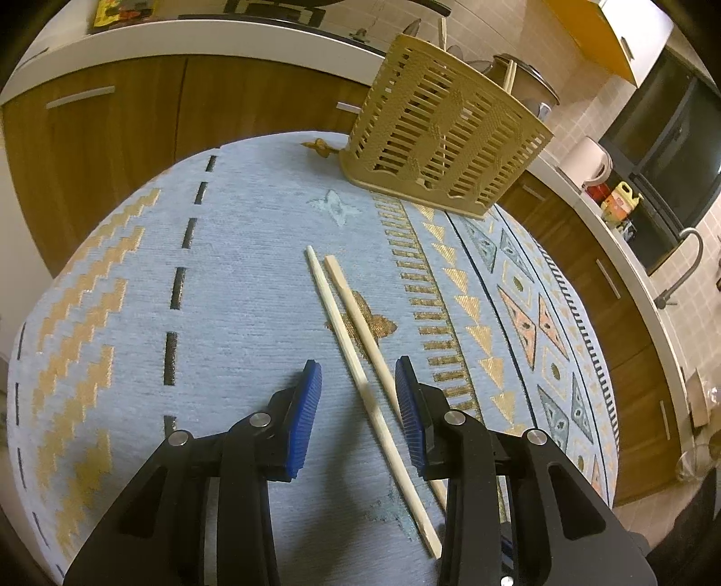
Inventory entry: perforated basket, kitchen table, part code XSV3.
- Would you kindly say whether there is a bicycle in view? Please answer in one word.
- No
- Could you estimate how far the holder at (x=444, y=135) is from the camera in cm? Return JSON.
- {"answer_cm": 20.1}
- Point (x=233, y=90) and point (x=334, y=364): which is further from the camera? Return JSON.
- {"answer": "point (x=233, y=90)"}
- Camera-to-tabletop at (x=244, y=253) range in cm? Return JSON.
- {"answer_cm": 15.5}
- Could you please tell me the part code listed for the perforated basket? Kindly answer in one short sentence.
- The part code listed for the perforated basket is XSV3.
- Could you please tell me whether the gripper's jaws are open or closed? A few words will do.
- They are open.
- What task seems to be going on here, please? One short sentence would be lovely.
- The gripper seems to be about to pick up the chopsticks from the table.
